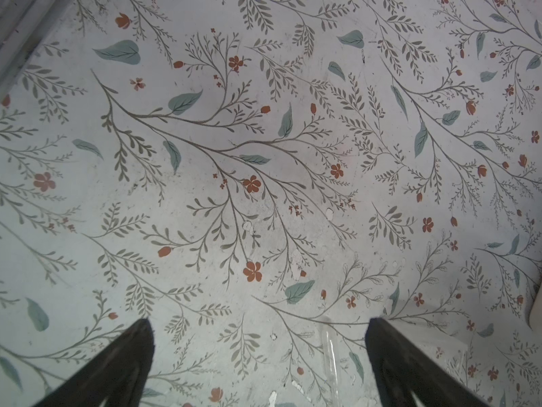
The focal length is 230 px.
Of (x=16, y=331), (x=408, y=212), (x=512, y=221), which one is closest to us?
(x=16, y=331)

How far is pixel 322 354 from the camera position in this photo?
0.754 ft

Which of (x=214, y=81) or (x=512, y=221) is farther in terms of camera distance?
(x=512, y=221)

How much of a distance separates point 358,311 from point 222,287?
14.4 centimetres

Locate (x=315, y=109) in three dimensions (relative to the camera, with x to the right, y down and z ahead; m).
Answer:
(0.044, -0.089, 0.232)

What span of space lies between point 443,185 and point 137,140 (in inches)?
12.91

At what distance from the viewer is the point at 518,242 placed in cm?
30.7

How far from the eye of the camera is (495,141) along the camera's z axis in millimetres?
299

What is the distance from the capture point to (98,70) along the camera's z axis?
18.0 centimetres

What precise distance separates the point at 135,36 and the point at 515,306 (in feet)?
1.67

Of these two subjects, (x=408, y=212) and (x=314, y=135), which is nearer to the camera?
(x=314, y=135)

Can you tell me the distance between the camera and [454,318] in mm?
276

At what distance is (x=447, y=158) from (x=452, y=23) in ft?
0.51

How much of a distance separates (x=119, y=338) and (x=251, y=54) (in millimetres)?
226

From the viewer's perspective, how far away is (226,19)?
209 mm

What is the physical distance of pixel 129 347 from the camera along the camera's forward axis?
7.3cm

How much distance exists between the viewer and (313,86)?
0.761 ft

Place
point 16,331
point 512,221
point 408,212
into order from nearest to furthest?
point 16,331 < point 408,212 < point 512,221

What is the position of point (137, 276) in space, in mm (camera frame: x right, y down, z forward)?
(-111, 57, 186)

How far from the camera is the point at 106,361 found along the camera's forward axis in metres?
0.06

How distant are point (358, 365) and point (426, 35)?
35.5 centimetres

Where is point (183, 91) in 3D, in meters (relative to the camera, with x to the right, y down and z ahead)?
(-0.078, -0.092, 0.198)
